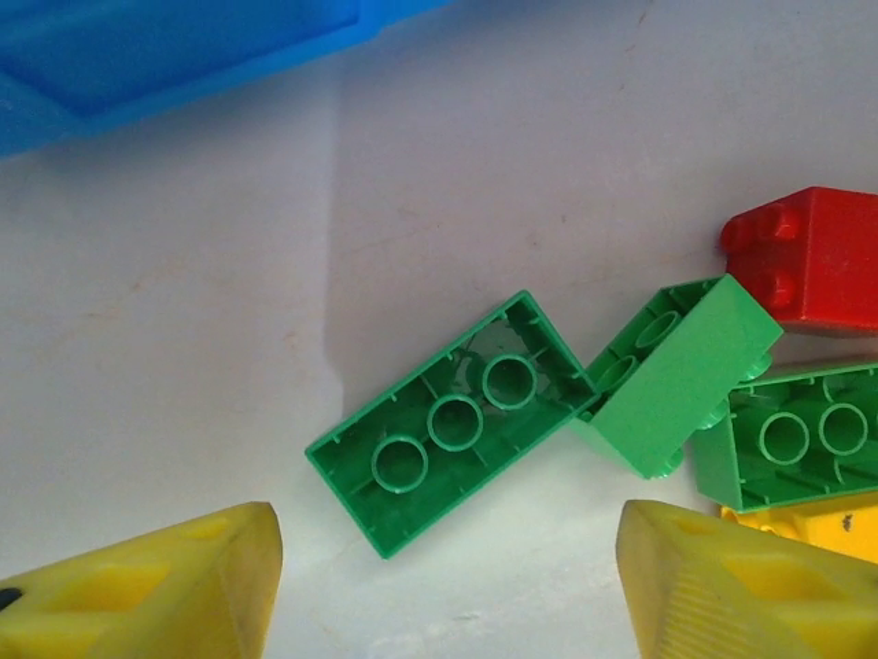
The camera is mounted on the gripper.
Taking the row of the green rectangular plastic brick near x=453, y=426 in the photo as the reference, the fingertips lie below it.
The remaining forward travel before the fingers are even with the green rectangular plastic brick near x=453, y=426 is 3.9 centimeters.
